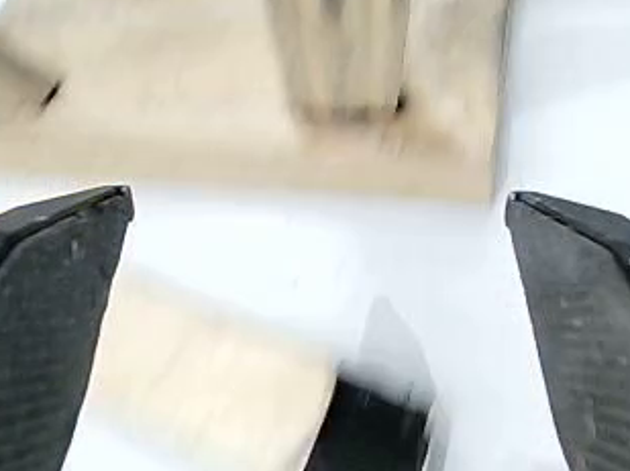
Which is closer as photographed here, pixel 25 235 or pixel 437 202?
pixel 25 235

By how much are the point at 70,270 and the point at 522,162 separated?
6.55 inches

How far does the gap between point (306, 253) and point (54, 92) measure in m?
0.130

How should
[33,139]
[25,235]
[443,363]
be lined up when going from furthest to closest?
[33,139], [443,363], [25,235]

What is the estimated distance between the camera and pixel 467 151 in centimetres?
19.4

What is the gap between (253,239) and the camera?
8.50 inches

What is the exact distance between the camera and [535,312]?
9.1cm

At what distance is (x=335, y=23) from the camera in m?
0.160

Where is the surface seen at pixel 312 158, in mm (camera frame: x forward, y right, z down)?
(208, -1, -27)

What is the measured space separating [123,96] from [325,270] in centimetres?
10.9

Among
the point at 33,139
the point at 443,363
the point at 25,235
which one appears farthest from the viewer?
the point at 33,139

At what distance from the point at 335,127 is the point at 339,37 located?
0.045 m

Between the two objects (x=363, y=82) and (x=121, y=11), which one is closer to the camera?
(x=363, y=82)

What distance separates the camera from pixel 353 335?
18.8 cm

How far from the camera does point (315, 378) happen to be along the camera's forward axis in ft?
0.573

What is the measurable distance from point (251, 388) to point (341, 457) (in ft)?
0.106

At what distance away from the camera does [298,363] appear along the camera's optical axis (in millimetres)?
179

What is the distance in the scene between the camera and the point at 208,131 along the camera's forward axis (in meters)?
0.220

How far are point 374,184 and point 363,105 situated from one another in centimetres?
2.9

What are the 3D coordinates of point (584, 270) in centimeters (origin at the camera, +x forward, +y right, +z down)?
(7.4, 3.2, 0.4)

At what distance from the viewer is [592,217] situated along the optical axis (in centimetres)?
7.8

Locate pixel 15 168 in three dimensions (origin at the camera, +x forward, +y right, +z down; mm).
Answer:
(257, -123, -28)

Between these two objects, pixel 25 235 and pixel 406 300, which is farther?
pixel 406 300
